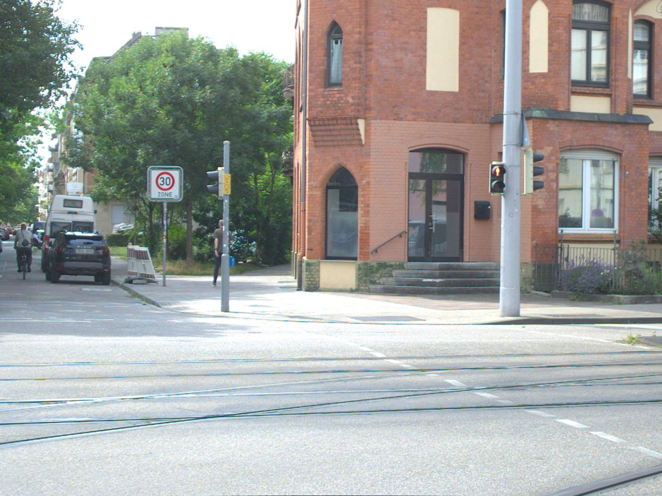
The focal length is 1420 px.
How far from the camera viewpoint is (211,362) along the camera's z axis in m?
16.3

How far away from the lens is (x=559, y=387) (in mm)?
14229

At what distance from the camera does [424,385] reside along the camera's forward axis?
46.1 ft

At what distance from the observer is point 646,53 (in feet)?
116

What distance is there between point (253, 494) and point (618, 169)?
28.3 metres

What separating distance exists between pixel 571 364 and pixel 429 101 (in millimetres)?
18812

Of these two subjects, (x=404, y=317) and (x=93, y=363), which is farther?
(x=404, y=317)

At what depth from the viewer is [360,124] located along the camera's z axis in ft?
113

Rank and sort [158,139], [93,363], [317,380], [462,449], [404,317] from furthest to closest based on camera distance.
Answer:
[158,139] > [404,317] > [93,363] > [317,380] > [462,449]

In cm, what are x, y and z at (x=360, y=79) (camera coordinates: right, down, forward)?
(72, -408, 3447)

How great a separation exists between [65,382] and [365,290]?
21.2 metres

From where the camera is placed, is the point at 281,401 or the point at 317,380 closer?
the point at 281,401

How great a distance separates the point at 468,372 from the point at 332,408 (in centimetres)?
376

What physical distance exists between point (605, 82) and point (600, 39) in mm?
1027

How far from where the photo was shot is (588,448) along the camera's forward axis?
999 cm

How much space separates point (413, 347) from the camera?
60.8 ft

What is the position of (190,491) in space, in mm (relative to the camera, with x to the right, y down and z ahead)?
(-803, 1390, 8127)

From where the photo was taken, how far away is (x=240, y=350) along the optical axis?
57.8ft

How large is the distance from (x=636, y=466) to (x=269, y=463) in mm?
2421

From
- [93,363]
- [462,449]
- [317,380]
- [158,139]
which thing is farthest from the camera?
[158,139]

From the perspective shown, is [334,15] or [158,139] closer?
[334,15]

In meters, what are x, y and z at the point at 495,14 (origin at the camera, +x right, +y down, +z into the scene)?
(4.13, -5.83, 35.58)

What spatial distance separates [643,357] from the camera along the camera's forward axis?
17.9 meters
